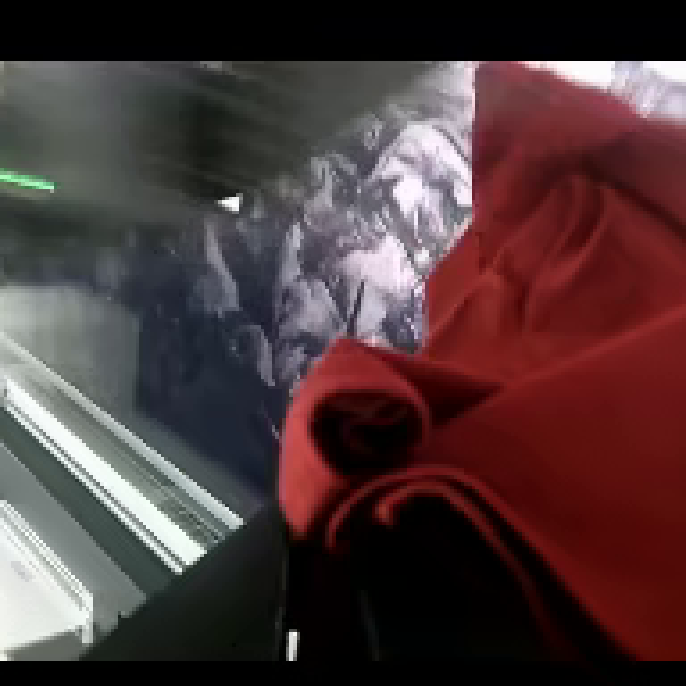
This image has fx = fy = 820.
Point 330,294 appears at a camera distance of 0.497 meters.
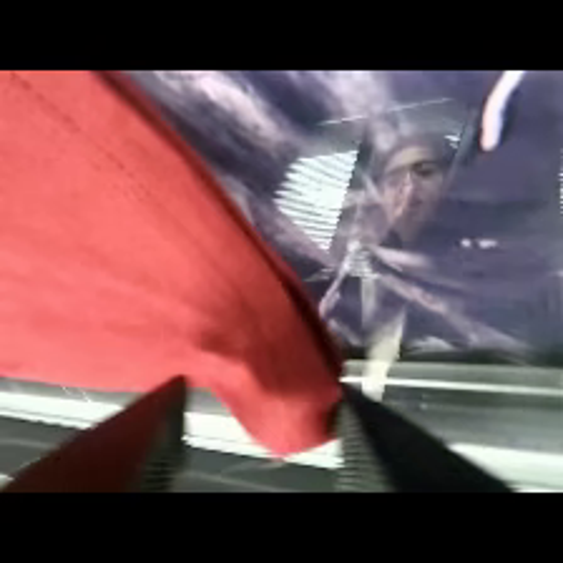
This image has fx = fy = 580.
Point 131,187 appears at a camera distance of 0.133 meters.
